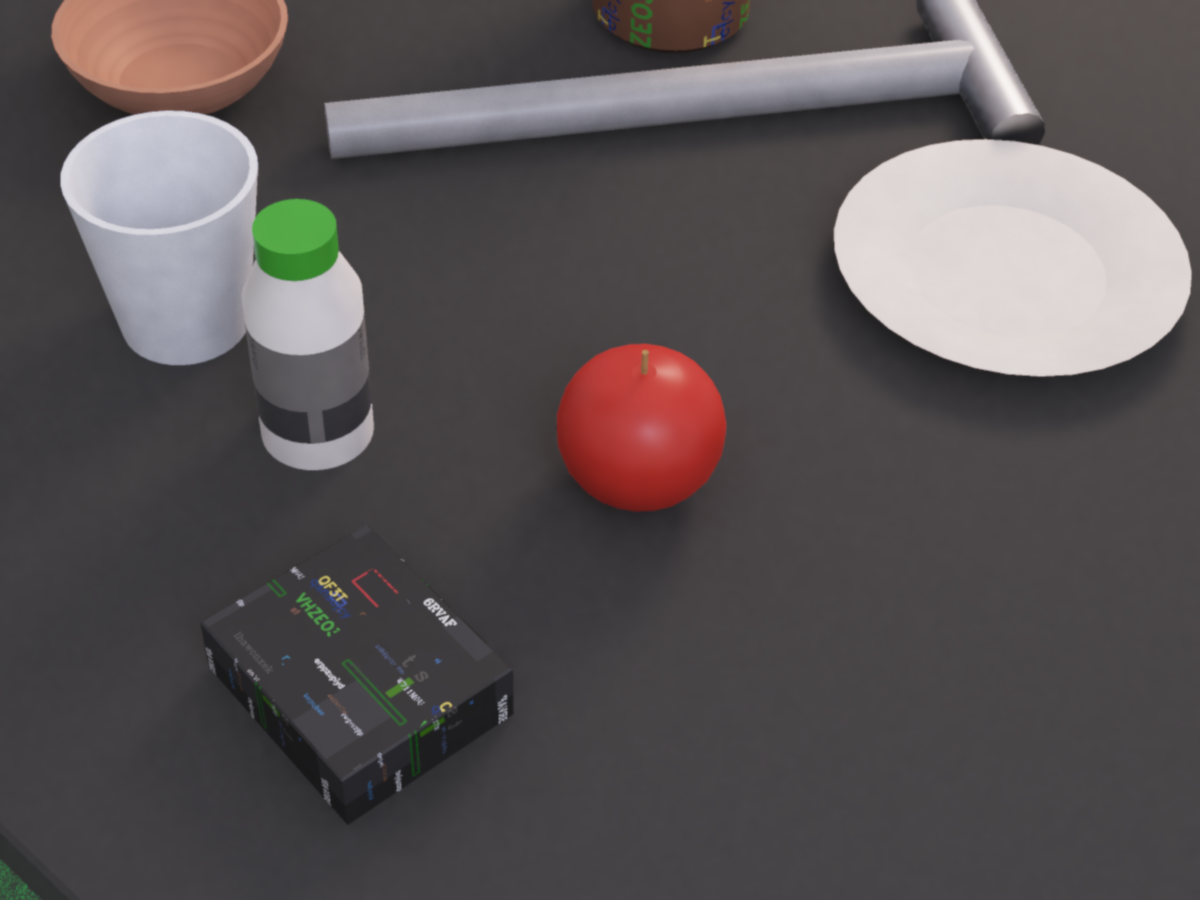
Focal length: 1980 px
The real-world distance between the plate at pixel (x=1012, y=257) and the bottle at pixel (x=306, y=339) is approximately 32.2 centimetres.
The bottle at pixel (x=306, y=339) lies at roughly 72.1 centimetres from the camera.
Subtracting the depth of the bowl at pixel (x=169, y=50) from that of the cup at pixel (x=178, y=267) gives -18.7 centimetres.
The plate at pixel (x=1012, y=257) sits 86.1 centimetres from the camera.
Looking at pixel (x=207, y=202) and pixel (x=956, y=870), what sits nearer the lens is pixel (x=956, y=870).
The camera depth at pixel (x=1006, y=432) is 79.5 centimetres.
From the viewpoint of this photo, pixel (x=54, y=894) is 65.5 centimetres away.
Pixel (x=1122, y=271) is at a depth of 85.1 centimetres.
